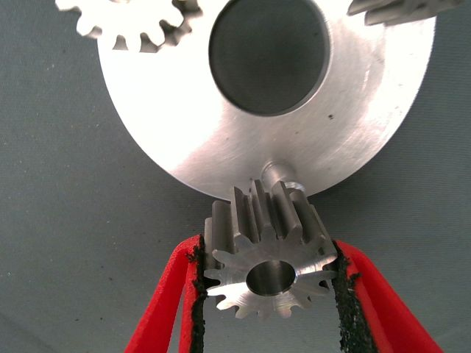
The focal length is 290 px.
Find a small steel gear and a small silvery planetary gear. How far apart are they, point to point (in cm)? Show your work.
Small steel gear: at (129, 25), depth ~ 8.3 cm
Small silvery planetary gear: at (270, 249), depth ~ 8.1 cm
Offset across the image ~ 7.7 cm
Depth offset = 8.3 - 8.1 = 0.2 cm
Total distance = sqrt(offset across the image**2 + depth offset**2) = sqrt(7.7**2 + 0.2**2) = 7.7 cm
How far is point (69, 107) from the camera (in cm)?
12.4
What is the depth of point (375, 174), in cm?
14.8
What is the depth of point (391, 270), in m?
0.173
